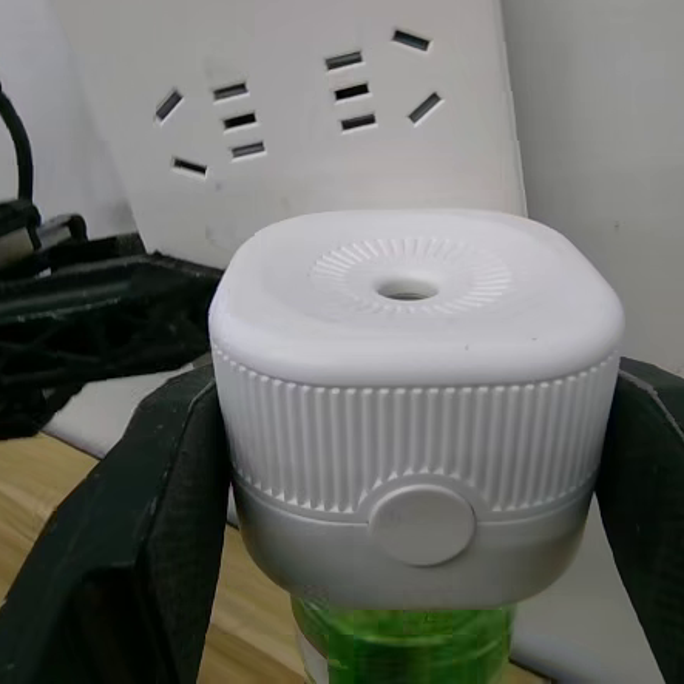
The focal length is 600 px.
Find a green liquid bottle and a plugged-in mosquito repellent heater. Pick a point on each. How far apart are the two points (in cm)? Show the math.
Green liquid bottle: pixel (351, 646), depth ~ 9.4 cm
Plugged-in mosquito repellent heater: pixel (417, 360), depth ~ 6.7 cm
Offset in the image plane ~ 4.7 cm
Depth offset = 9.4 - 6.7 = 2.7 cm
Total distance = sqrt(offset in the image plane**2 + depth offset**2) = sqrt(4.7**2 + 2.7**2) = 5.4 cm
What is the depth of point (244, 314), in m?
0.075
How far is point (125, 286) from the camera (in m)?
0.130
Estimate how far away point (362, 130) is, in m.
0.125
